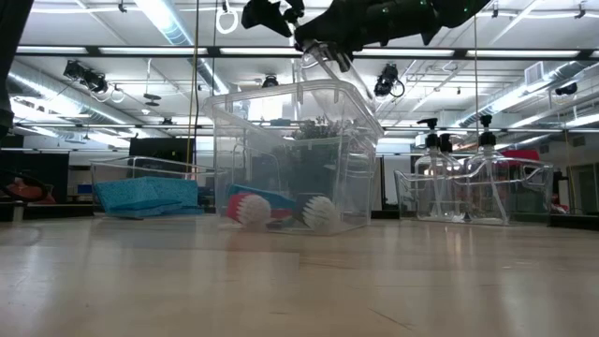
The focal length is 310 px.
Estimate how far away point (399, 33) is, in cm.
47.2
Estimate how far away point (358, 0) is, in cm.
38.4
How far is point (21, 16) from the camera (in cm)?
41.4
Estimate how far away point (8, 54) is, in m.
0.409
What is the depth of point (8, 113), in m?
0.415
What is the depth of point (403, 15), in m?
0.453
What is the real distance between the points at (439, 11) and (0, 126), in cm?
64.8
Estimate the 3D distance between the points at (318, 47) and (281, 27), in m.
0.069
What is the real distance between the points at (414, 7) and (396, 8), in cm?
2.7
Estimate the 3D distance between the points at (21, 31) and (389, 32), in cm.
52.1
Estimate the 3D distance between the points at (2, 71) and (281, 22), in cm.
39.2
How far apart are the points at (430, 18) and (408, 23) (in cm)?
3.3
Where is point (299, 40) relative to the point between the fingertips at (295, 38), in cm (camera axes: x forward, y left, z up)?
1.4, -0.7, 0.3
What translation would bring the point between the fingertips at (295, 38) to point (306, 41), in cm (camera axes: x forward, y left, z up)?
1.5, -1.8, 0.2
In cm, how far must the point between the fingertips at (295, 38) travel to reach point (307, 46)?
2.4
